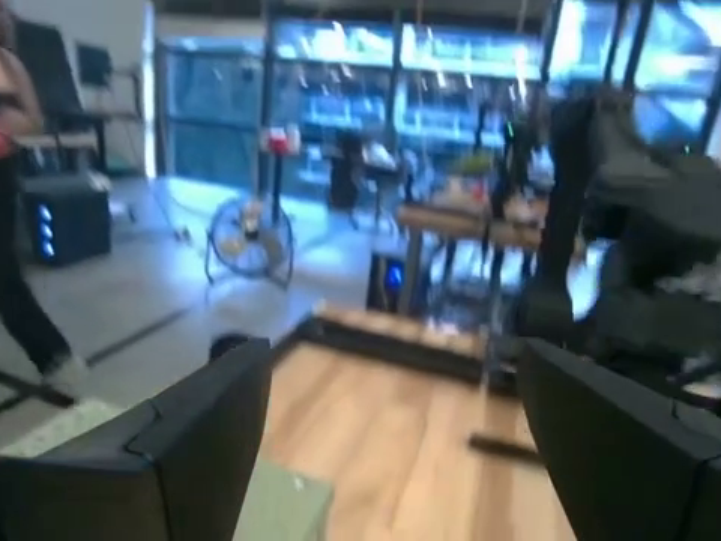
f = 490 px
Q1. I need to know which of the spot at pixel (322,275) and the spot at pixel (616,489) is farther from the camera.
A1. It's the spot at pixel (322,275).

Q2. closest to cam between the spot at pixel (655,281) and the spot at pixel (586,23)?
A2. The spot at pixel (655,281) is closer to the camera.

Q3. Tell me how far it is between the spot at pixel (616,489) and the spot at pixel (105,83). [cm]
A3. Estimated: 537 cm.

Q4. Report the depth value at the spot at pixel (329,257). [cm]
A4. Its depth is about 434 cm.

